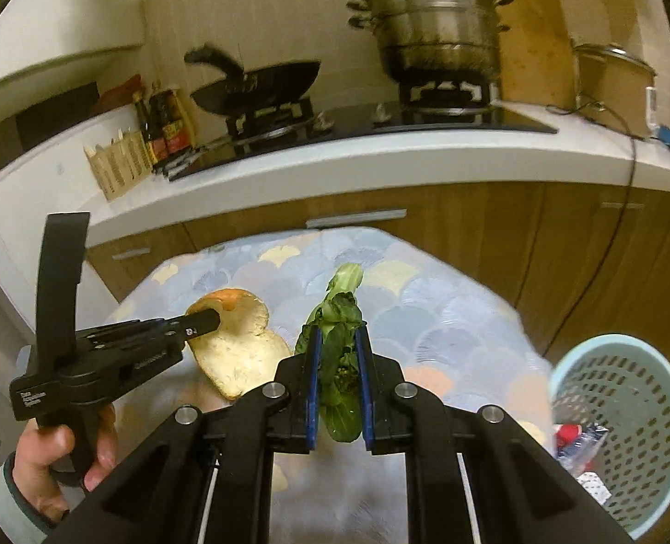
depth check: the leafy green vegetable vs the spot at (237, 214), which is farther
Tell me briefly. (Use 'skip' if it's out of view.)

The spot at (237, 214).

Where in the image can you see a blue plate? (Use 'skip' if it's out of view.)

skip

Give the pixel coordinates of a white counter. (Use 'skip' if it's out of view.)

(340, 152)

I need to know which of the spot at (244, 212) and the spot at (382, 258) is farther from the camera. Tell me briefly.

Looks like the spot at (244, 212).

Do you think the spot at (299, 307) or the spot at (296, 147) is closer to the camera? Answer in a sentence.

That would be the spot at (299, 307).

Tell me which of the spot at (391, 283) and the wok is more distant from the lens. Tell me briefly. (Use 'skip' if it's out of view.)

The wok.

